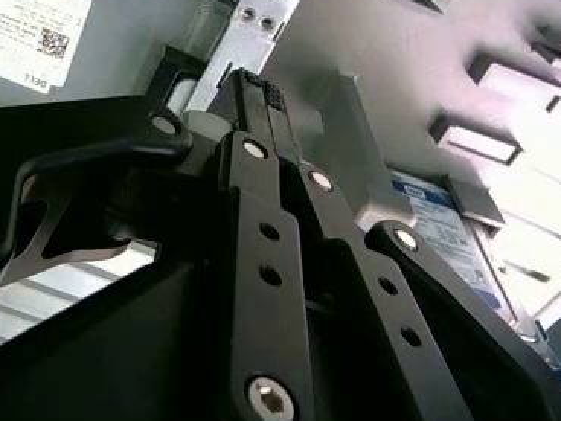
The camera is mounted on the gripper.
closer one? the spot at pixel column 480, row 66 / the spot at pixel column 541, row 212
A. the spot at pixel column 541, row 212
B. the spot at pixel column 480, row 66
=> B
Does the spot at pixel column 506, row 144 sit beyond the 0.85 m mark from the camera?
A. No
B. Yes
=> A
From the camera, how far is the spot at pixel column 171, row 19?
A. 0.121 m
B. 0.333 m
C. 0.201 m
D. 0.073 m
=> C
Looking at this photo, what's the depth of the spot at pixel column 203, row 150?
A. 0.123 m
B. 0.061 m
=> A
How far into the scene is the spot at pixel column 133, row 122, counting from the camera?
A. 0.208 m
B. 0.108 m
C. 0.400 m
D. 0.769 m
=> B
distance from camera to the spot at pixel column 171, row 197?
A. 0.111 m
B. 0.034 m
C. 0.062 m
=> A
